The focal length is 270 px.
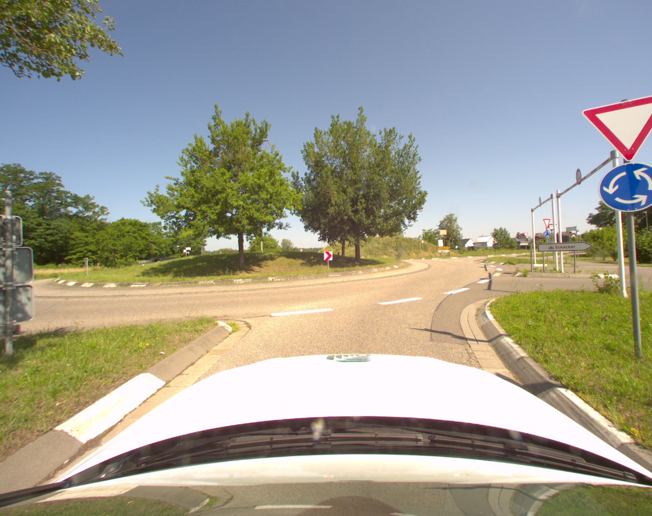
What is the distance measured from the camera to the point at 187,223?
1394 centimetres

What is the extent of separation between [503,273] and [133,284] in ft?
59.3

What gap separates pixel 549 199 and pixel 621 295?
6.03 meters

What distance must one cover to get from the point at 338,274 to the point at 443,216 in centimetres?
2590

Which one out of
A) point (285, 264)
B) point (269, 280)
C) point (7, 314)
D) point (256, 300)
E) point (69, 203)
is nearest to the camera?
point (7, 314)

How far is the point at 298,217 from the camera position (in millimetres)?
18067

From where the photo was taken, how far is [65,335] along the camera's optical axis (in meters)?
5.29

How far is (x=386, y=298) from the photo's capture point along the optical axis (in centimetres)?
816

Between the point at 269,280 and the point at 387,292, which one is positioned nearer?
the point at 387,292

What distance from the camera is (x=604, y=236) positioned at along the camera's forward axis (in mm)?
26592

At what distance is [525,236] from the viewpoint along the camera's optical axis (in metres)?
31.7

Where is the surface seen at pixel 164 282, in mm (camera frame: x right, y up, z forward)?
(-7330, -1108, 12987)

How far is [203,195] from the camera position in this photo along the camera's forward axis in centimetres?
1317

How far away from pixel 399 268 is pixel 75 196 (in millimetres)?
83975

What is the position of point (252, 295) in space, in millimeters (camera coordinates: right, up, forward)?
(-2530, -1296, 9745)

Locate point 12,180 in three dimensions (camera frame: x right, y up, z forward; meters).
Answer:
(-65.17, 15.96, 61.22)

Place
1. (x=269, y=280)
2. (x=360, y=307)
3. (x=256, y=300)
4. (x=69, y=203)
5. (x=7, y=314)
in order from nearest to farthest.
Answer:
1. (x=7, y=314)
2. (x=360, y=307)
3. (x=256, y=300)
4. (x=269, y=280)
5. (x=69, y=203)

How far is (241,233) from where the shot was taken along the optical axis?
16256mm

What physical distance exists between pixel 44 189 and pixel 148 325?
83.4 m

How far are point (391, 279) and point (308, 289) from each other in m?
4.45

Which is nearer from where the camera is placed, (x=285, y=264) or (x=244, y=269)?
(x=244, y=269)

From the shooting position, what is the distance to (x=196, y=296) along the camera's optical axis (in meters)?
10.2

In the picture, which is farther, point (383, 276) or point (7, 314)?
point (383, 276)
